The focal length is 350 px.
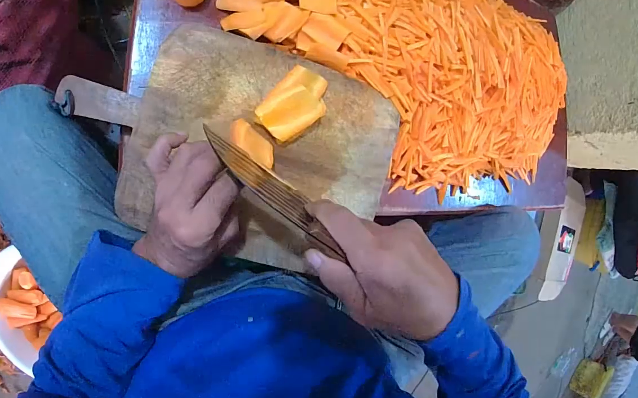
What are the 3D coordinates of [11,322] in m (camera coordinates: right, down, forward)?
(-0.694, 0.314, 0.533)

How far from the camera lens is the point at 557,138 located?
2.068ft

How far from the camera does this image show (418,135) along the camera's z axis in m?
0.442

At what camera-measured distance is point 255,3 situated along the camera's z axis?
35.8cm

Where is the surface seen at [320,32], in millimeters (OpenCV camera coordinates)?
(8, -194, 375)

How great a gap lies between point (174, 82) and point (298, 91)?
5.18 inches

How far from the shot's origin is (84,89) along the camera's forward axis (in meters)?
0.299

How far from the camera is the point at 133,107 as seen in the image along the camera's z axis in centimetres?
31.6

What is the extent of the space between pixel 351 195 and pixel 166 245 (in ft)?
0.719

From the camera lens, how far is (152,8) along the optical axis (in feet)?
1.086

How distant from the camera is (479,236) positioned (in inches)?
19.54

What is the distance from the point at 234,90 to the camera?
1.147 feet

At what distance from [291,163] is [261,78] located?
0.100 m

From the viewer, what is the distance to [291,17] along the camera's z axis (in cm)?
36.4

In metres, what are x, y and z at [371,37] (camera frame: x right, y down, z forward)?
(0.072, -0.196, 0.394)

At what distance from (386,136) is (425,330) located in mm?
245
